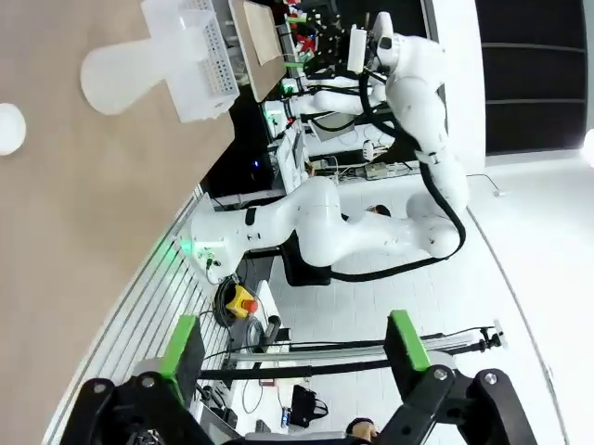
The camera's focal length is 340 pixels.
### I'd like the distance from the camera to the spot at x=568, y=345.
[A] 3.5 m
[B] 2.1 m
[B]

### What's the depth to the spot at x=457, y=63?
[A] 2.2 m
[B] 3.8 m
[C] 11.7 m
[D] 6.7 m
[B]

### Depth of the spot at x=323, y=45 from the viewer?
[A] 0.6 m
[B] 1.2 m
[A]

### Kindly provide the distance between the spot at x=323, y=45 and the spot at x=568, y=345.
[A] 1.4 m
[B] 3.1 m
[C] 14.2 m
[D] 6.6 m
[B]

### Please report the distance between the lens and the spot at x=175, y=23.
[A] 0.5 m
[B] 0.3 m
[A]

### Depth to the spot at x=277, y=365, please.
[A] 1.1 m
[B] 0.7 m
[A]

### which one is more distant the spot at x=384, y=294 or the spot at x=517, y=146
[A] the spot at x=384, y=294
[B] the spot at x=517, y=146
[B]

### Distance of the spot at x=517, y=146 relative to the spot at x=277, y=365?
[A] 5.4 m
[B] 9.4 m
[A]

